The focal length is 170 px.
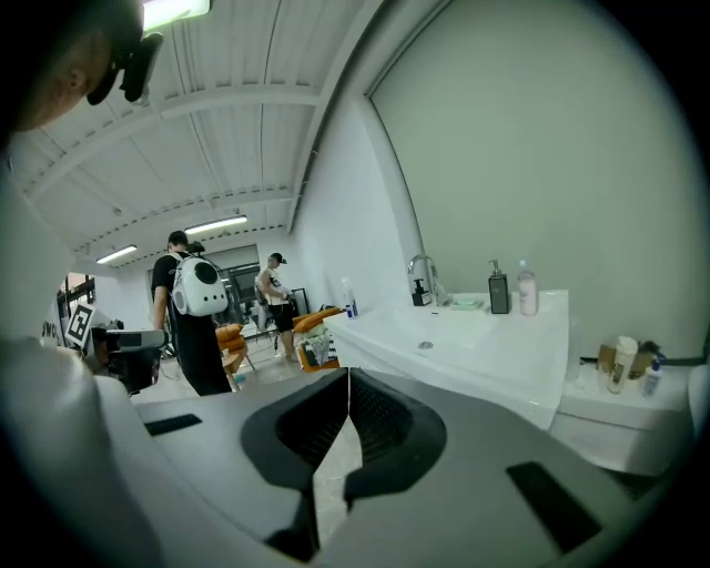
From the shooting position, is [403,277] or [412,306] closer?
[412,306]

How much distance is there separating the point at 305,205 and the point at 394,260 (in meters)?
2.337

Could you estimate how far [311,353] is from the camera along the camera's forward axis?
1272 millimetres

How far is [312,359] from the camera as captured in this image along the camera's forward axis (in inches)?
49.89

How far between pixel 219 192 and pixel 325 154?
1969 mm

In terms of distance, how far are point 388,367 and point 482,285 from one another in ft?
2.242

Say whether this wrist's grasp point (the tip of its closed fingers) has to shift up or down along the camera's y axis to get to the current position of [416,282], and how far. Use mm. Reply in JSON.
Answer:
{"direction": "up", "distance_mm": 75}

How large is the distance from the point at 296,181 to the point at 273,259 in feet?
4.312

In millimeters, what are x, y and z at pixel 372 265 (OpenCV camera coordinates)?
(149, -167, 1319)

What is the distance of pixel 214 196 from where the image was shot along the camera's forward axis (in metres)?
2.162

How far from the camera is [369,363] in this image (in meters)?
0.613

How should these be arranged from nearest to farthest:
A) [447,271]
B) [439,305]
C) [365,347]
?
[365,347] → [439,305] → [447,271]

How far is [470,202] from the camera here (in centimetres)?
69.9

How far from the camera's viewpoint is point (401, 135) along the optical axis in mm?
913

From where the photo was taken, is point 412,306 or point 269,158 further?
point 269,158

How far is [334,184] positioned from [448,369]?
1843mm

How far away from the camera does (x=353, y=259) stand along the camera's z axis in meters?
1.585

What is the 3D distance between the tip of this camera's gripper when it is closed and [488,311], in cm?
65.1

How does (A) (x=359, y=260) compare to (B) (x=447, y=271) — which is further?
(A) (x=359, y=260)

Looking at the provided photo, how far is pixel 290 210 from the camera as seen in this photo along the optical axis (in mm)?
3290

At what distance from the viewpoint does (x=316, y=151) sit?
5.931 feet

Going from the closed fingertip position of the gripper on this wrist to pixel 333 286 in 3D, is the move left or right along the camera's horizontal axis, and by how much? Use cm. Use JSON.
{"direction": "left", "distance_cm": 26.9}

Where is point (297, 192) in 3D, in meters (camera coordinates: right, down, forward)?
(-0.976, -1.655, 2.634)

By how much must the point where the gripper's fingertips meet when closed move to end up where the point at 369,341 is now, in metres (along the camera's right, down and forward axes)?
(0.059, 0.120, 0.409)

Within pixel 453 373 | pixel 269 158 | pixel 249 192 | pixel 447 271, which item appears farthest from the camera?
pixel 249 192

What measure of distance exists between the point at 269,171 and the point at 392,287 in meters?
2.564

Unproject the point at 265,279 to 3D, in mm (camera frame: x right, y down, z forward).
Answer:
(-1289, -112, 2293)
